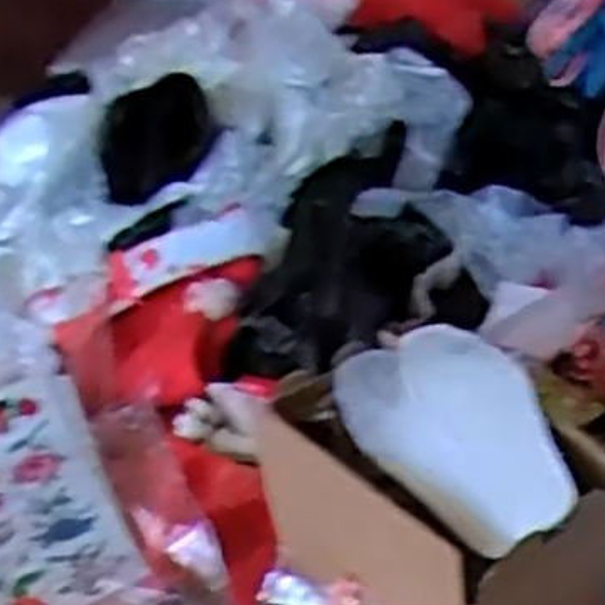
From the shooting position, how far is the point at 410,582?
653 mm

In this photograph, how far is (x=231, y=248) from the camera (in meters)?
1.03

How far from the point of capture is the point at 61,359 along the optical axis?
1.00m

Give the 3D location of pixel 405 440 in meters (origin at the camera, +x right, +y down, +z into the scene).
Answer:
(0.061, 0.082, 0.694)

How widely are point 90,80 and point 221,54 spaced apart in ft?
0.49

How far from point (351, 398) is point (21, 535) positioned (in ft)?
0.97

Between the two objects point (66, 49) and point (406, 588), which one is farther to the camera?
point (66, 49)

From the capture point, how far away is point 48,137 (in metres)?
1.19

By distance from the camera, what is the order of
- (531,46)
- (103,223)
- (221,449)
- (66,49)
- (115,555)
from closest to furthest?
(115,555) < (221,449) < (103,223) < (531,46) < (66,49)

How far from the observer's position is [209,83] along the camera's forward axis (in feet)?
4.12

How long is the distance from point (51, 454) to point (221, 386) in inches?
5.63

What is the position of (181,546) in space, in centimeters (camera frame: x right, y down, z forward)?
(-8.4, 16.9, 81.0)

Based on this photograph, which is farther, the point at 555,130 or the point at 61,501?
the point at 555,130

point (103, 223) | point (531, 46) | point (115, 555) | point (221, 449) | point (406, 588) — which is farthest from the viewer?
point (531, 46)

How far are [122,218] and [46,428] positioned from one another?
0.854 ft

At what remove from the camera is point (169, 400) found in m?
0.98

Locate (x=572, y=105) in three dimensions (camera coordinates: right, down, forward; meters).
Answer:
(0.274, -0.199, 1.206)

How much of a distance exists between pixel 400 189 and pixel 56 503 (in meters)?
0.42

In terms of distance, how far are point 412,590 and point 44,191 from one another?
62.2 centimetres

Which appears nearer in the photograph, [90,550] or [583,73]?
[90,550]

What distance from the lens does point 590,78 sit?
1.22m

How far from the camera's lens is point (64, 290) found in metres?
1.04

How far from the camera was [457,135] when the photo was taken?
113.5 centimetres
